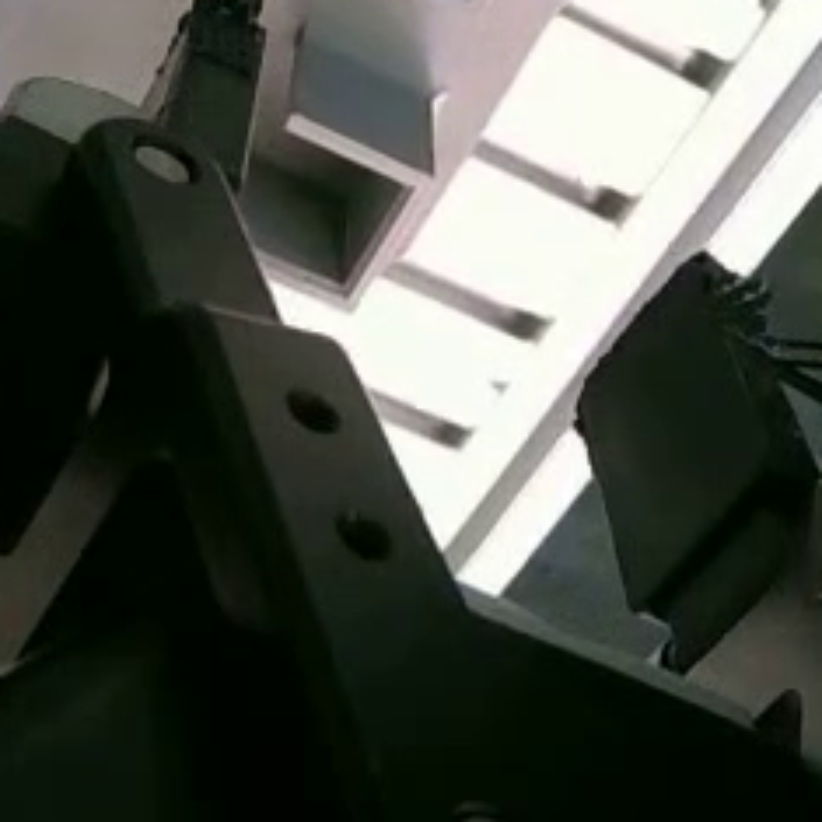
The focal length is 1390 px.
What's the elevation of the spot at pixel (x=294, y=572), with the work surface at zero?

Its height is 9.4 inches.

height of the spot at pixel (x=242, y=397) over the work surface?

It's 8.9 inches up.

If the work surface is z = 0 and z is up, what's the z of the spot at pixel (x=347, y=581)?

Its height is 9.4 inches.

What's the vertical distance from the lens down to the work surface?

The camera is at 11.5 inches.

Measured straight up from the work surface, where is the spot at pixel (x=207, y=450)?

Its height is 9.0 inches.

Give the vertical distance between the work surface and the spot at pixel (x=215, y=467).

It's 9.1 inches up.

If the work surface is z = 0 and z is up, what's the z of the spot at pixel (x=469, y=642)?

Its height is 9.5 inches.

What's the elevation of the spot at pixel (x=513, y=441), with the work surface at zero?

Its height is 0.0 inches.

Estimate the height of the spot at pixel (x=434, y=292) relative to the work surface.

It's 0.0 inches up.

